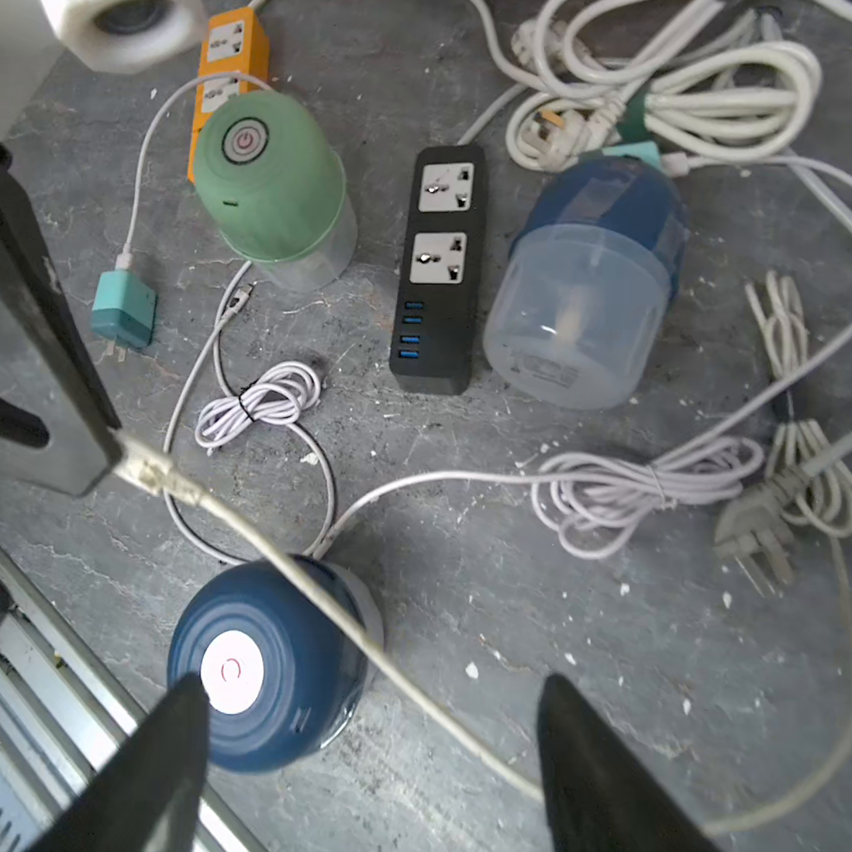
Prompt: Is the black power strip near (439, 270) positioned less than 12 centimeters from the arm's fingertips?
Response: no

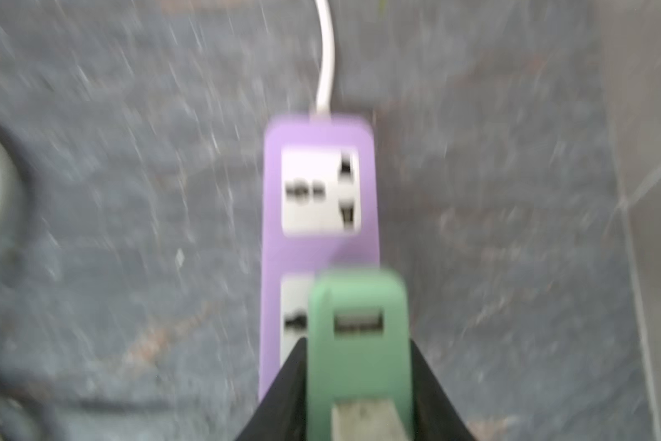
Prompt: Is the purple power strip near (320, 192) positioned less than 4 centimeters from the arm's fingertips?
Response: no

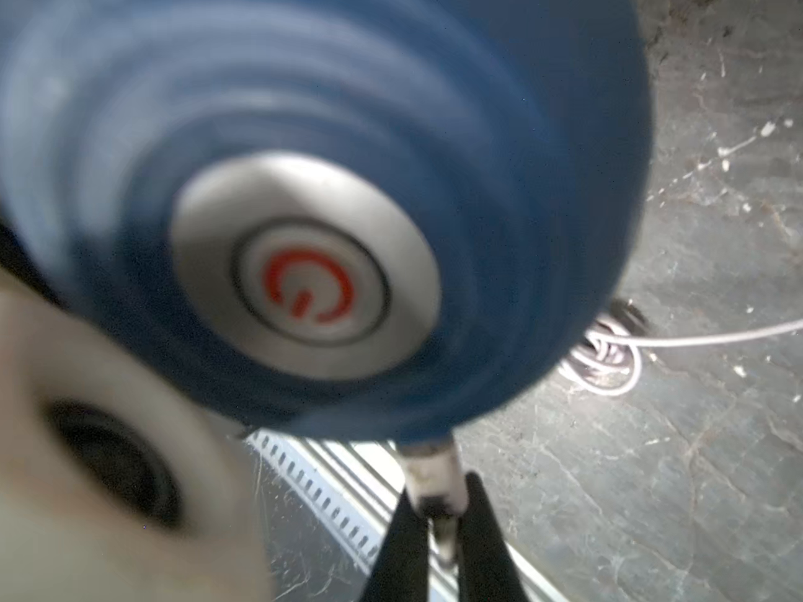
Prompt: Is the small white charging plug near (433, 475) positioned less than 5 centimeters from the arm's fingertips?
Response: yes

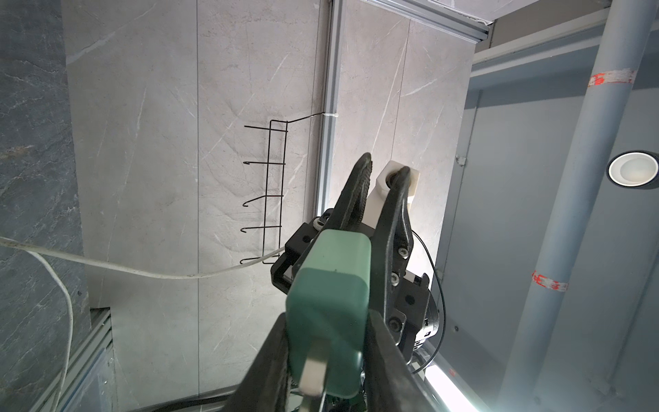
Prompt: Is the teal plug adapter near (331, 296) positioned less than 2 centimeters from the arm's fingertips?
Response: no

